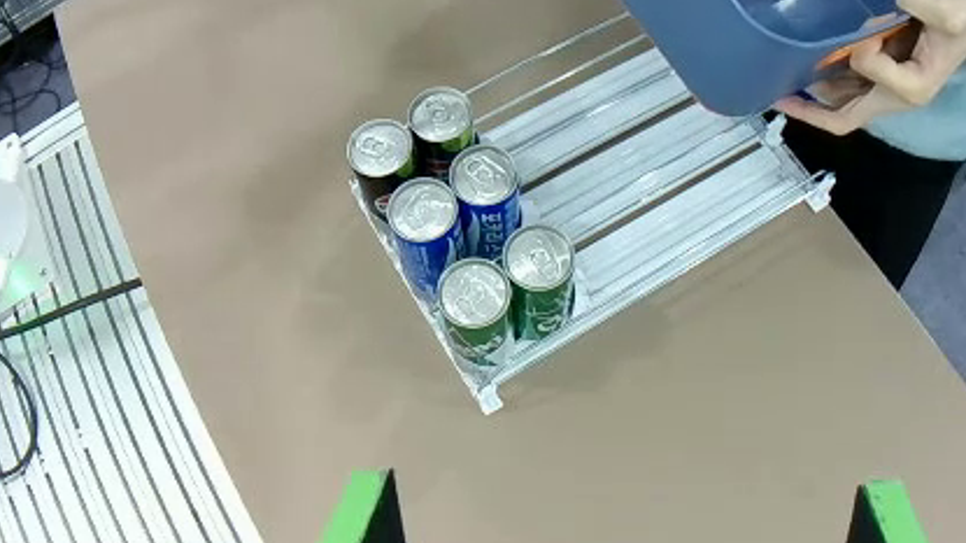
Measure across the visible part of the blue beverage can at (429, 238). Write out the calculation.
Actual size ≈ 4.9 cm
Opposite edges: (395, 245), (459, 232)
Size in the image = √((459 - 395)² + (245 - 232)²) = 65 px
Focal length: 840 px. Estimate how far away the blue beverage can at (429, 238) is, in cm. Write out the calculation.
Distance from the camera = focal length · actual size / size in the image = 840 · 4.9 / 65 = 63.3 cm
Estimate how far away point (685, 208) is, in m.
0.768
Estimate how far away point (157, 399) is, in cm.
78.9
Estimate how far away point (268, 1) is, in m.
0.833
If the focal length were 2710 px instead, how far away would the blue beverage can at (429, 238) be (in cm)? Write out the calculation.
Distance from the camera = focal length · actual size / size in the image = 2710 · 4.9 / 65 = 204.3 cm
